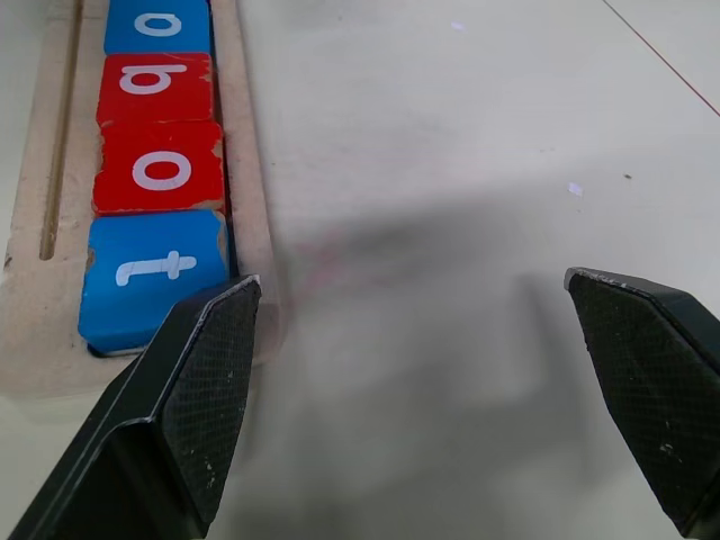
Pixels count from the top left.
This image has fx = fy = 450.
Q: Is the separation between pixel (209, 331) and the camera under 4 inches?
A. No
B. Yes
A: B
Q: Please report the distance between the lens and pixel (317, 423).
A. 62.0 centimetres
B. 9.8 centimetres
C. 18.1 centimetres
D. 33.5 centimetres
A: B
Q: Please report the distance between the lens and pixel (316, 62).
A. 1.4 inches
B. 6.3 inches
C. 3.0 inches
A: B
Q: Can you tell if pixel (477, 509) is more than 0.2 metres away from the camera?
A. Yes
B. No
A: B
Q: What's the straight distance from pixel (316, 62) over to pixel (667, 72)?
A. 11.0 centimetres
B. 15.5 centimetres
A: B
